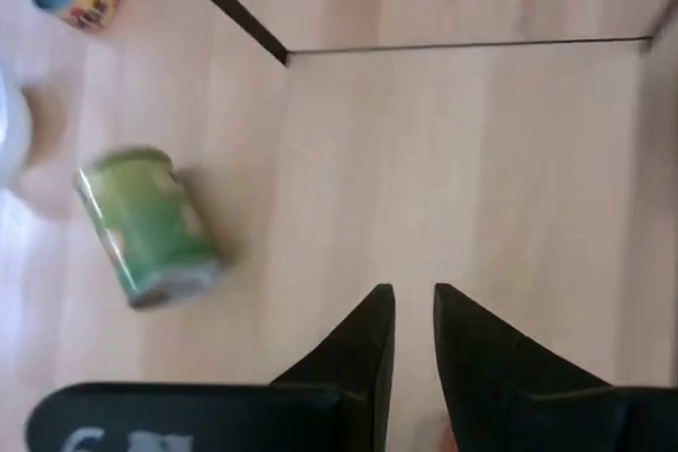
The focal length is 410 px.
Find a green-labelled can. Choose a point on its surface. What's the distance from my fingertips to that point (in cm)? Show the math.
Where the fingertips would meet: at (411, 300), depth ≈ 11.0 cm
Green-labelled can: at (159, 248), depth ≈ 26.6 cm
Ahead = object depth − fingertip depth = 26.6 − 11.0 = 15.6 cm
Right of the fingertips ≈ -14.9 cm
Down from the fingertips ≈ -0.6 cm
Total distance = √(ahead² + right² + down²) = √(15.6² + (-14.9)² + (-0.6)²) = 21.6 cm
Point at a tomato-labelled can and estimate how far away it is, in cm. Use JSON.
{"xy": [88, 19], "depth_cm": 35.7}
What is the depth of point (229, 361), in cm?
31.4
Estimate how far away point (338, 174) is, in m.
0.246
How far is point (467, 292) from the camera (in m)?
0.221
